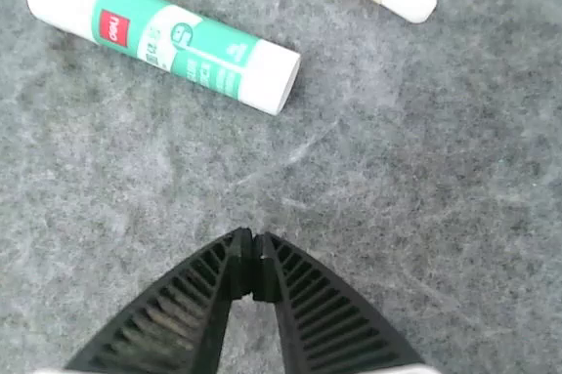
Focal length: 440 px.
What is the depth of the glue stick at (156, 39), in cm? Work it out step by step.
Actual size ≈ 1.8 cm
Opposite edges: (148, 62), (171, 4)
Size in the image = √((171 - 148)² + (62 - 4)²) = 62 px
Depth = focal length · actual size / size in the image = 440 · 1.8 / 62 = 12.8 cm
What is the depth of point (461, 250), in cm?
13.9
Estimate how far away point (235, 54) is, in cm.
12.6
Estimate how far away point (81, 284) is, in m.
0.14
